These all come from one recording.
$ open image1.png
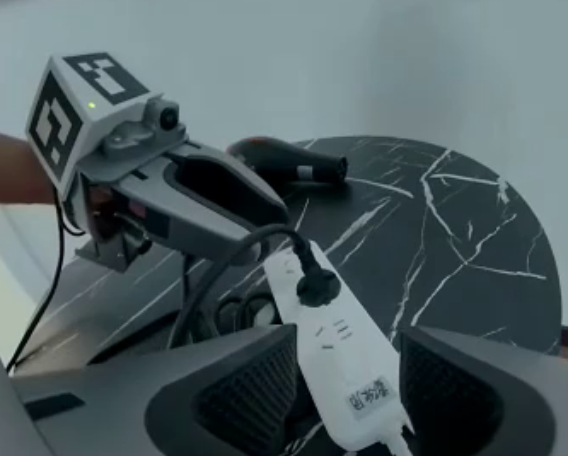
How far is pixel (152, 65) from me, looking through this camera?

Somewhere near 1149 millimetres.

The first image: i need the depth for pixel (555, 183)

Roughly 357 millimetres.

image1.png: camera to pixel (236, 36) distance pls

731 millimetres.

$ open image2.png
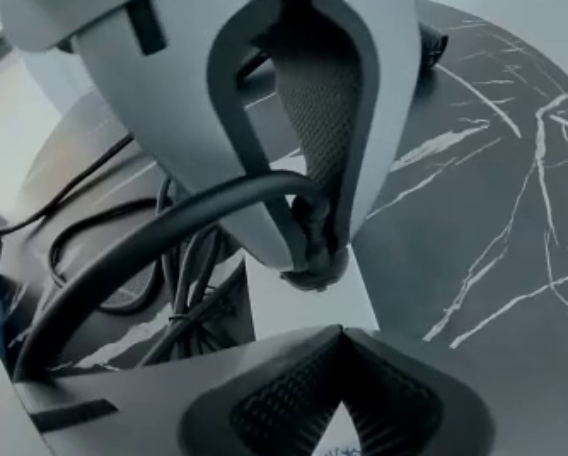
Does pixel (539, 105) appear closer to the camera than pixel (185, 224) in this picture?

no

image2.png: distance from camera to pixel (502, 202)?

I'd estimate 138 millimetres.

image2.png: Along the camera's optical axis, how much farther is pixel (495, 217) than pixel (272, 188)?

I'd say 50 millimetres.

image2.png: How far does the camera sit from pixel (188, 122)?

Somewhere near 76 millimetres.

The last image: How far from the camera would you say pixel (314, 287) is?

It's about 123 millimetres away.

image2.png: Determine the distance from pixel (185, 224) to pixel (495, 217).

It's about 180 millimetres.

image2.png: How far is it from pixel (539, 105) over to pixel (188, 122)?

roughly 323 millimetres

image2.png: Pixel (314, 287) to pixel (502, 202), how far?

145 millimetres or so.

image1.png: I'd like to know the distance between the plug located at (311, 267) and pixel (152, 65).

approx 1453 millimetres

